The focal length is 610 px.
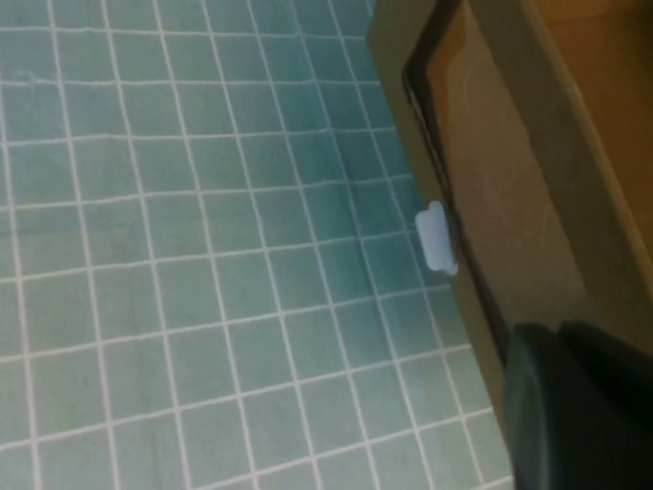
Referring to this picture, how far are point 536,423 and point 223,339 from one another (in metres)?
0.33

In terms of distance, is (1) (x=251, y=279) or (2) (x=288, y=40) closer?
(1) (x=251, y=279)

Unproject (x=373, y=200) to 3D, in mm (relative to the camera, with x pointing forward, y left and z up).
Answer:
(509, -46, 43)

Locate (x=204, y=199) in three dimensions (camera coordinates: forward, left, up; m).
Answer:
(0.454, 0.084, 0.039)

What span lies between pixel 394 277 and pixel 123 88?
0.828 ft

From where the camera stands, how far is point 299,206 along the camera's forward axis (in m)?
0.48

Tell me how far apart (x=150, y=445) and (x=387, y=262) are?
0.22 metres

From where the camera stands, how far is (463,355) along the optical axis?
0.48 metres

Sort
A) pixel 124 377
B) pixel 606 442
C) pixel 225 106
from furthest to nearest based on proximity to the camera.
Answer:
pixel 225 106 > pixel 124 377 > pixel 606 442

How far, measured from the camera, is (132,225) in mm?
425

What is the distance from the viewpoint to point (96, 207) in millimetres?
421

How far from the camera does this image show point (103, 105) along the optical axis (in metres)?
0.46

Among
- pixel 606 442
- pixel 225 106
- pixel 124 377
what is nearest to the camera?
pixel 606 442

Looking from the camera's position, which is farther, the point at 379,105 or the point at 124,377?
the point at 379,105

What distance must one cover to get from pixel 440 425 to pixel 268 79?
1.025ft

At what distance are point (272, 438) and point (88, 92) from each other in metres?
0.28

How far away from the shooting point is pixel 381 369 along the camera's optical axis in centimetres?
45.1

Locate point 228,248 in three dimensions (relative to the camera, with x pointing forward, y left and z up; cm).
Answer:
(44.4, 6.5, 0.2)

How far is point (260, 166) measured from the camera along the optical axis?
1.591 ft

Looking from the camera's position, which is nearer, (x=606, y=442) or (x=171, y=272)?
(x=606, y=442)

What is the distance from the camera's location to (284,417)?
409 mm

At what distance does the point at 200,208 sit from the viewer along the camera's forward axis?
450mm

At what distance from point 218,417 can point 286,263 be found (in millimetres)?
121
